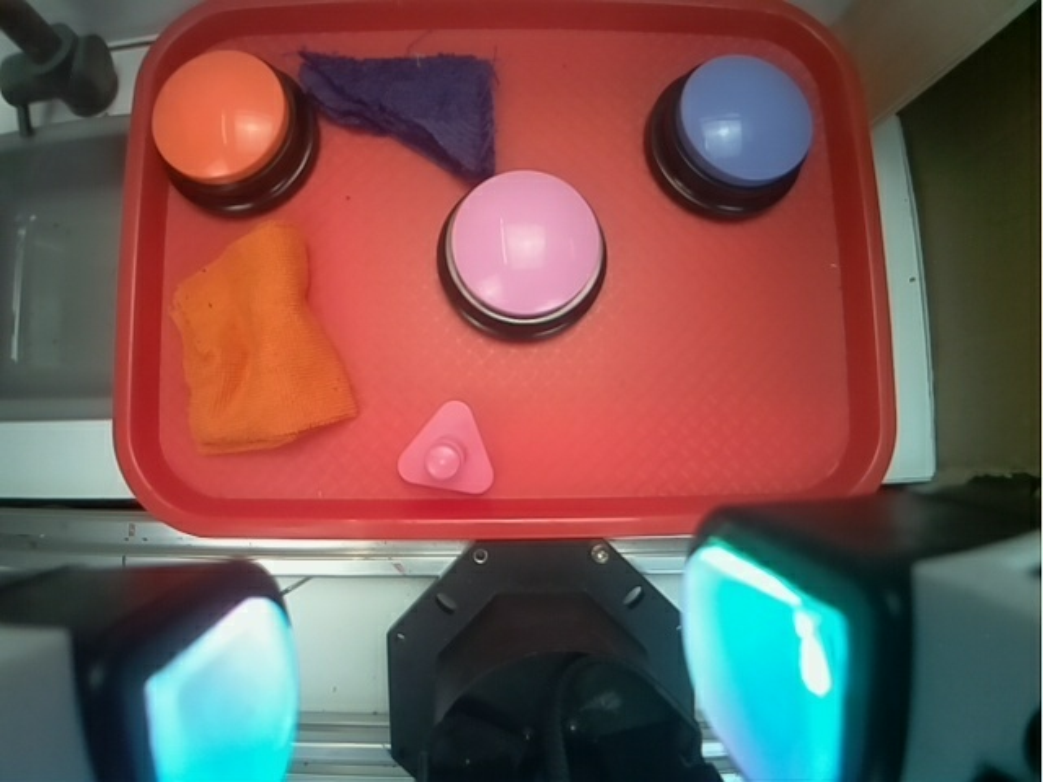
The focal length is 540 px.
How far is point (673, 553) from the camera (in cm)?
27.9
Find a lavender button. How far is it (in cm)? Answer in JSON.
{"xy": [742, 119], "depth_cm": 26.0}
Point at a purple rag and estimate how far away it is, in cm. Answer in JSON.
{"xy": [416, 98], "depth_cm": 27.5}
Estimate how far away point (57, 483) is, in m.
0.28
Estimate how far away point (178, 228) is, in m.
0.28
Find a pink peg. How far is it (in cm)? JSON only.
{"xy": [445, 452], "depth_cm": 26.8}
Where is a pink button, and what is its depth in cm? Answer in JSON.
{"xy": [523, 245], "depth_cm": 25.4}
